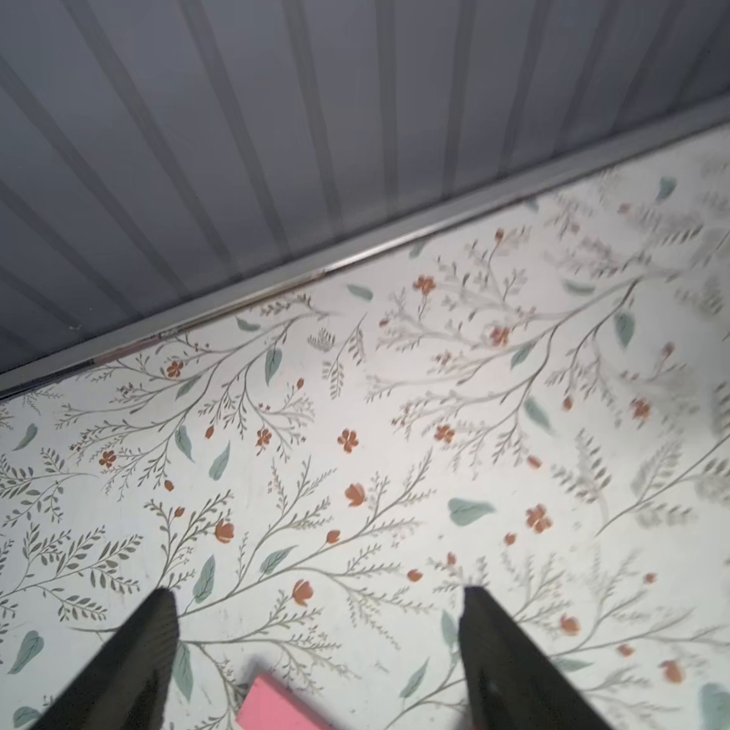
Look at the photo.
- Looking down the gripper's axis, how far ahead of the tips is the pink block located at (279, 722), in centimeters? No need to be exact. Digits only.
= 8
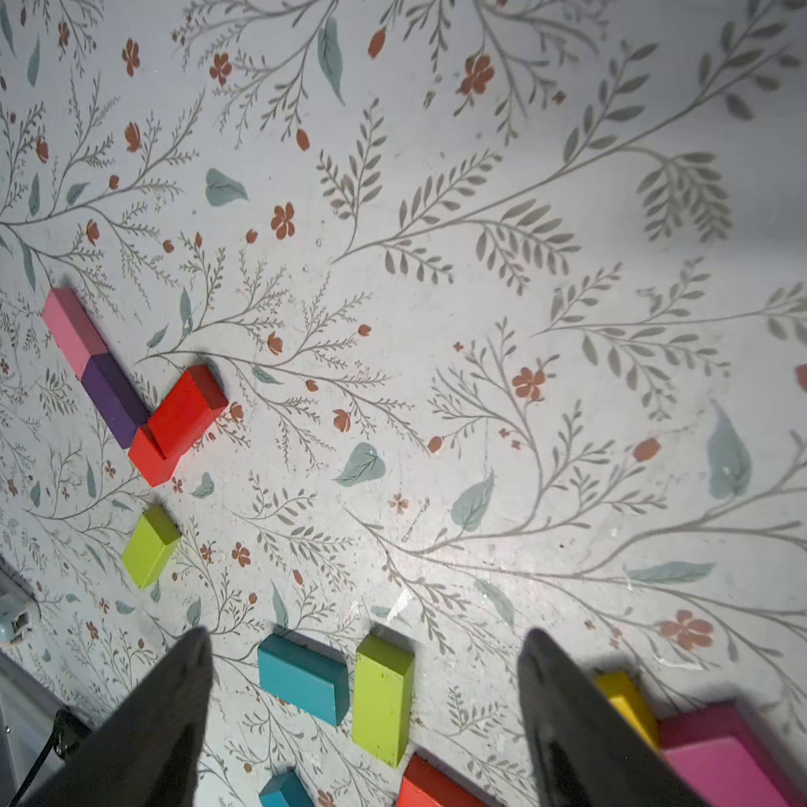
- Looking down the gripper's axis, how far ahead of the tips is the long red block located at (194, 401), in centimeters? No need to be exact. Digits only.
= 18
